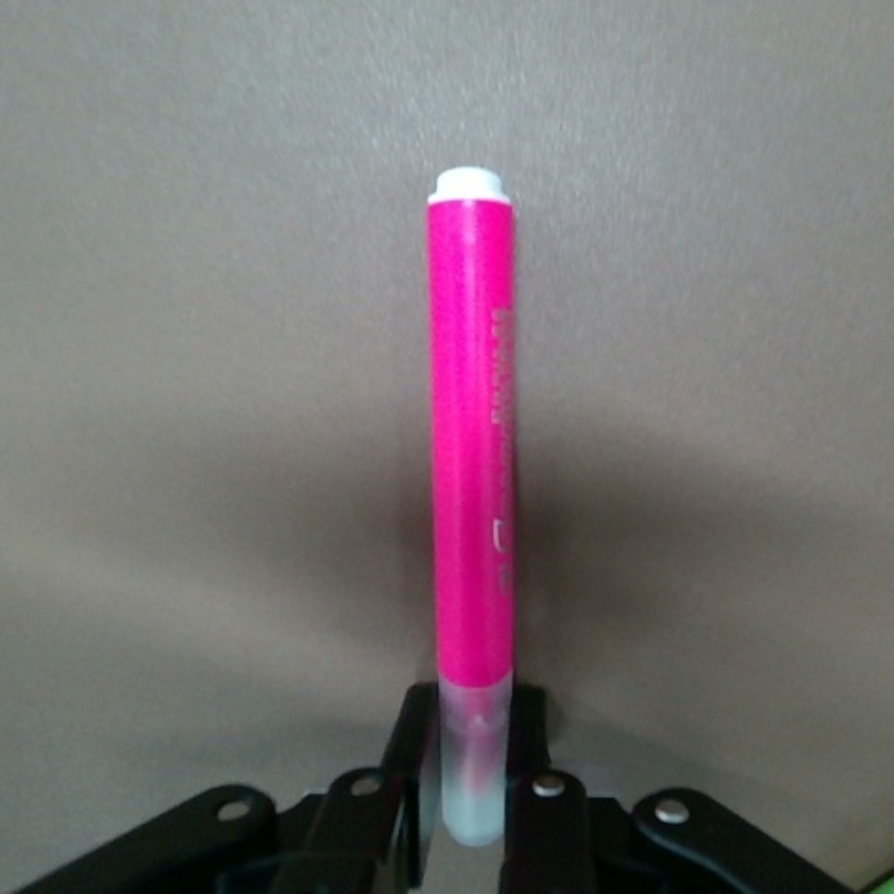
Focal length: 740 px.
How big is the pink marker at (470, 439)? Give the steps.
Real size ≈ 12.9 cm
Edges: (470, 167), (470, 843)
Size in pixels = 843 − 167 = 676 px
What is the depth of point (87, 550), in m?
0.146
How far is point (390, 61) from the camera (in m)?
0.129
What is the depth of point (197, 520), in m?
0.145
